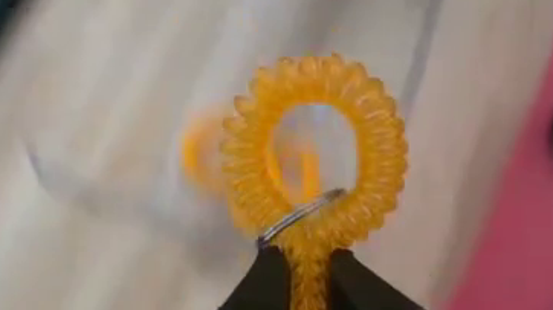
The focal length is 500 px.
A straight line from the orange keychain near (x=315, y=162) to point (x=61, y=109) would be 19.9 centimeters long.
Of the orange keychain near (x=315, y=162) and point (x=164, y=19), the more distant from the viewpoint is point (x=164, y=19).
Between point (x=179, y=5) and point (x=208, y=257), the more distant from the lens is point (x=179, y=5).
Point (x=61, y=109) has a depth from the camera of 37.0 centimeters.
